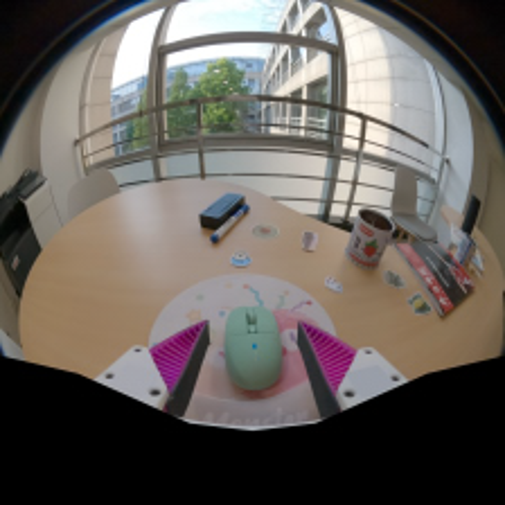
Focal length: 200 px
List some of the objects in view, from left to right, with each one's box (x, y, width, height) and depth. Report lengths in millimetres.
- round mouse pad: [149, 273, 187, 153]; 147 mm
- black eraser: [198, 194, 48, 36]; 406 mm
- green computer mouse: [225, 307, 57, 83]; 171 mm
- small sticker: [230, 250, 22, 18]; 329 mm
- round mouse pad: [252, 225, 28, 14]; 393 mm
- small sticker: [302, 232, 16, 18]; 371 mm
- small sticker: [325, 277, 18, 16]; 283 mm
- white mug: [345, 207, 50, 61]; 266 mm
- small sticker: [383, 271, 23, 18]; 289 mm
- gray chair: [390, 167, 47, 74]; 1122 mm

